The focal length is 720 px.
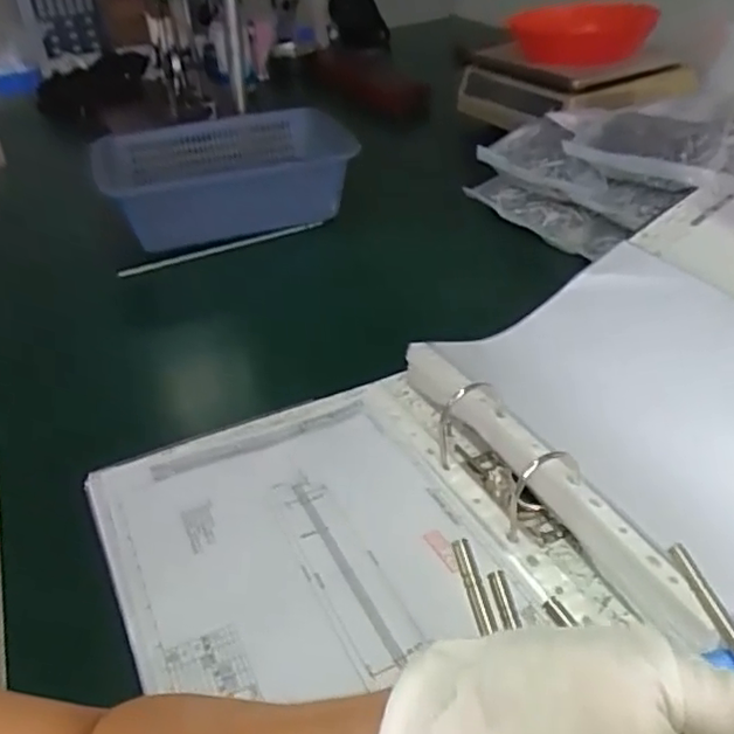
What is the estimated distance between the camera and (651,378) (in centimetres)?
54.3

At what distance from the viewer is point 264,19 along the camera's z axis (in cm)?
129.8

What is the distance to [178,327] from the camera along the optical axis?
0.835 metres

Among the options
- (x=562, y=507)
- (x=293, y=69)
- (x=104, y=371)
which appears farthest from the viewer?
(x=293, y=69)

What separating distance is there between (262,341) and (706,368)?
1.612 ft

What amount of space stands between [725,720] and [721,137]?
0.606 m

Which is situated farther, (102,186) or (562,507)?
(102,186)

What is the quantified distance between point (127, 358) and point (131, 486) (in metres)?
0.380

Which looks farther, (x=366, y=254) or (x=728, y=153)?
(x=366, y=254)

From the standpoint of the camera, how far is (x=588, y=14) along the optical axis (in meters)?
0.913

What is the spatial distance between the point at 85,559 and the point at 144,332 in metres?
0.275

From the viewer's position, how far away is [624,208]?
2.295 feet

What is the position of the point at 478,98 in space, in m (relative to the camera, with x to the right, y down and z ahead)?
(0.158, -0.380, 1.017)

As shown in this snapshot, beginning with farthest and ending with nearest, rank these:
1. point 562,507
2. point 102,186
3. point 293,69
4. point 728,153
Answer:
point 293,69 > point 102,186 > point 728,153 > point 562,507

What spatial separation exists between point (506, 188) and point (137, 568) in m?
0.580

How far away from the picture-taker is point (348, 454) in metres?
0.517

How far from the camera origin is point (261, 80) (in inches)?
49.44

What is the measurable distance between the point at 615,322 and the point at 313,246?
0.383 m

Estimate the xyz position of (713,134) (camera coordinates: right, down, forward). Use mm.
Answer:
(317, -212, 656)

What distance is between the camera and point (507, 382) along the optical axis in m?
0.588

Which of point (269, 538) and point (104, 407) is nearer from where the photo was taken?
point (269, 538)

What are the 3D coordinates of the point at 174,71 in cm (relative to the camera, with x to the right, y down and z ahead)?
(-27.4, -42.0, 102.1)

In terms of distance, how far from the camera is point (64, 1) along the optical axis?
2485 mm
